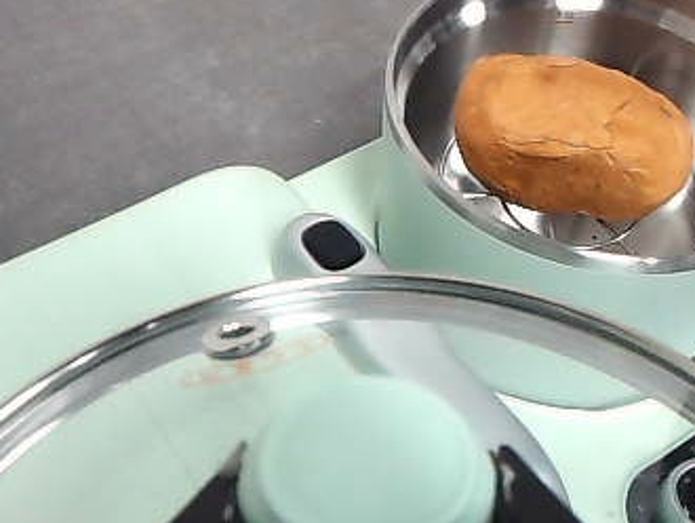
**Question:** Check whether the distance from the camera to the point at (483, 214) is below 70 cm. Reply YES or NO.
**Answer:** YES

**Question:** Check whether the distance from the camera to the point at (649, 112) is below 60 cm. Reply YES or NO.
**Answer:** YES

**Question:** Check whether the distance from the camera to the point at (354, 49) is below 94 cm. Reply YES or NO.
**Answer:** YES

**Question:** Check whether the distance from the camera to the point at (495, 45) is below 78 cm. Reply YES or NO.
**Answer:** YES

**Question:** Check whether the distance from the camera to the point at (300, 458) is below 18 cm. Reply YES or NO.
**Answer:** YES

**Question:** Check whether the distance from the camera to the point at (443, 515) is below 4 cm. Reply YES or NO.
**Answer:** NO

